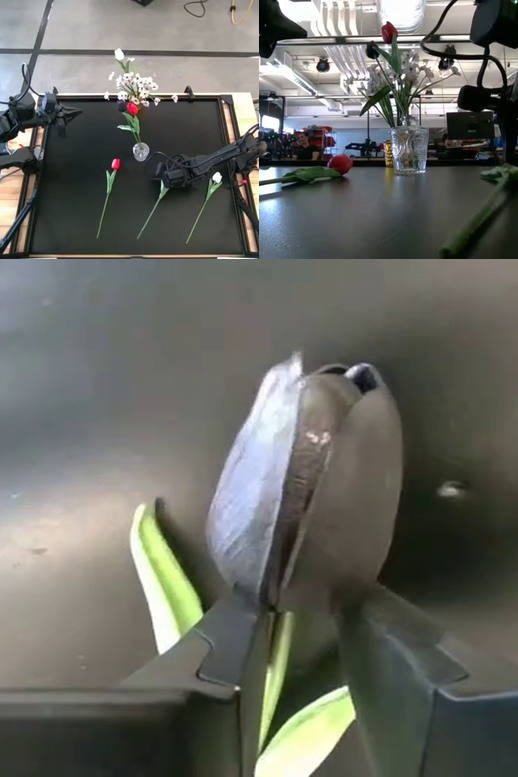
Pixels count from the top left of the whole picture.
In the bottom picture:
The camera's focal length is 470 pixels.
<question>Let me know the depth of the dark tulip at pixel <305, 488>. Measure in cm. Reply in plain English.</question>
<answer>The camera is separated from the dark tulip at pixel <305, 488> by 8.1 cm.</answer>
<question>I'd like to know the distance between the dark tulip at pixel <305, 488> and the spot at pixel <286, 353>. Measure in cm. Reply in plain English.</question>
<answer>The actual distance between the dark tulip at pixel <305, 488> and the spot at pixel <286, 353> is close to 3.6 cm.</answer>
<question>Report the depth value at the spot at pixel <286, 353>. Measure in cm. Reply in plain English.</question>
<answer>Measured from the camera, the spot at pixel <286, 353> is 9.9 cm away.</answer>
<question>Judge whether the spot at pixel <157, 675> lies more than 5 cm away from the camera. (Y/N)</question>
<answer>Y.</answer>
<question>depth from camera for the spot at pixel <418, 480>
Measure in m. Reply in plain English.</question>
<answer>The depth of the spot at pixel <418, 480> is 0.100 m.</answer>
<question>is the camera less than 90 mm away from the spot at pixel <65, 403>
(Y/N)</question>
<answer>N.</answer>
